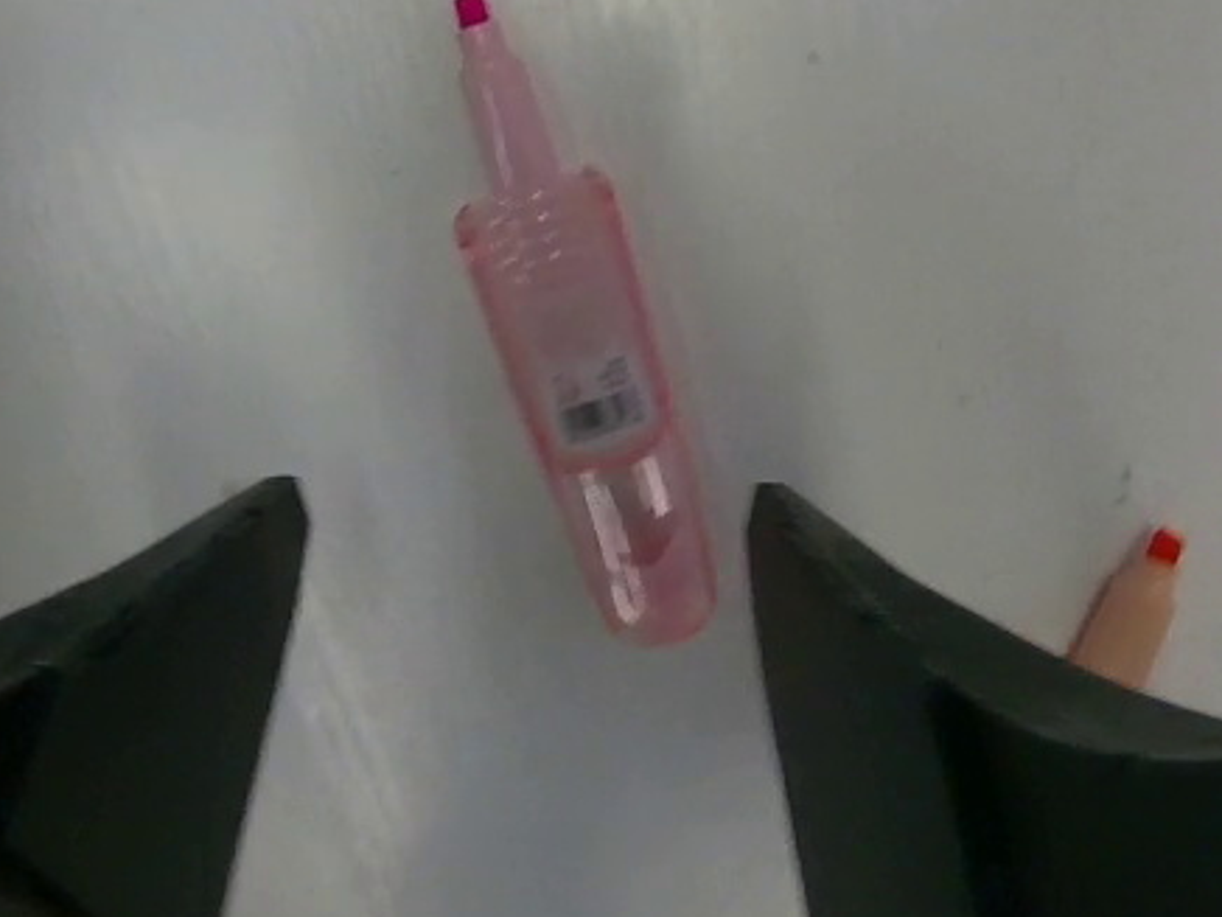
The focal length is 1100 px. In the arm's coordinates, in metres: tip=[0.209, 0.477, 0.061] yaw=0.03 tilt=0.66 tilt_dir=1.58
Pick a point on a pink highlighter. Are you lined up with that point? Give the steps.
Pink highlighter: pixel (547, 248)
Where the gripper would land if lowered straight down: (527, 431)
Offset right in the picture: about 0.004 m
Offset up in the picture: about 0.031 m
Picture right, in the arm's axes = (cos(yaw), sin(yaw)) = (cos(0.03), sin(0.03)) = (1.000, 0.030)
Picture up, in the arm's axes = (-sin(yaw), cos(yaw)) = (-0.030, 1.000)
Move = offset right * picture right + offset up * picture up = 0.004 * (1.000, 0.030) + 0.031 * (-0.030, 1.000) = (0.003, 0.031) m
New position = tip + move = (0.209, 0.477) + (0.003, 0.031) = (0.212, 0.508) m
Length of the move = sqrt(0.003^2 + 0.031^2) = 0.031 m
Lined up (within 0.02 m)? 0.031 >= 0.02, so no
